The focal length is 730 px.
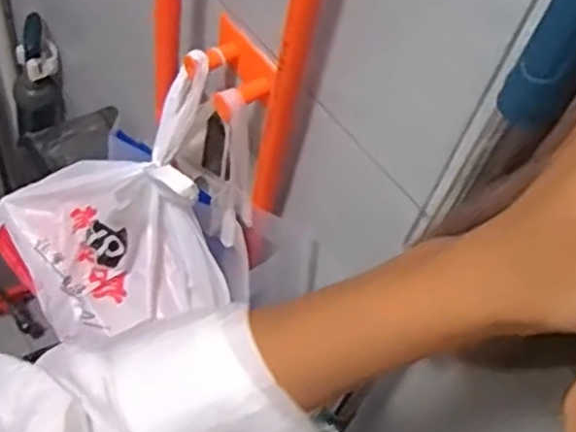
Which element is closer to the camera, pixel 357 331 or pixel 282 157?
pixel 357 331

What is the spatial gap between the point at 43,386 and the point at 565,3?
27.0 centimetres

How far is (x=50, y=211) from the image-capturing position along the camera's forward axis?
650mm

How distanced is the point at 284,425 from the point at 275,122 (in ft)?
0.952

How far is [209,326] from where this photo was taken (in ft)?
1.076

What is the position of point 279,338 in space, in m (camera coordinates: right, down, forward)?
(-0.004, 0.051, 0.307)

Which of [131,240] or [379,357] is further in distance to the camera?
[131,240]

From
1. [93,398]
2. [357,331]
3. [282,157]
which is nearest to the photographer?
[357,331]

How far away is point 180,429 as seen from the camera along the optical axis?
314mm

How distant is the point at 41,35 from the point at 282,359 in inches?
32.29

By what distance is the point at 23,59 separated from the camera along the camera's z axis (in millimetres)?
994

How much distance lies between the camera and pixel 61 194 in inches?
25.39

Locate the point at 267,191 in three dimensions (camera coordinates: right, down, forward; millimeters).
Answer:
(-18, -20, 625)

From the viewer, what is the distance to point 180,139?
620 mm

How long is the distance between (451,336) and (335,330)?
44mm

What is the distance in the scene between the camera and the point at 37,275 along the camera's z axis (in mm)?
647

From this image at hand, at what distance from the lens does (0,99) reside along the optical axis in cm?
119.0

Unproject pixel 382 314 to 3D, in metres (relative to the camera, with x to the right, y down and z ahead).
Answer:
(0.036, 0.038, 0.290)

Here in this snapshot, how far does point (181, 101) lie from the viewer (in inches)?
23.82

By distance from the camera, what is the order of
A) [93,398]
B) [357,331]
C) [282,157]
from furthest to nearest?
[282,157] → [93,398] → [357,331]

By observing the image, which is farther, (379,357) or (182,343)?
(182,343)

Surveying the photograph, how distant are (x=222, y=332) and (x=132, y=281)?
1.057 ft

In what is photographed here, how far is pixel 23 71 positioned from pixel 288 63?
0.625 meters
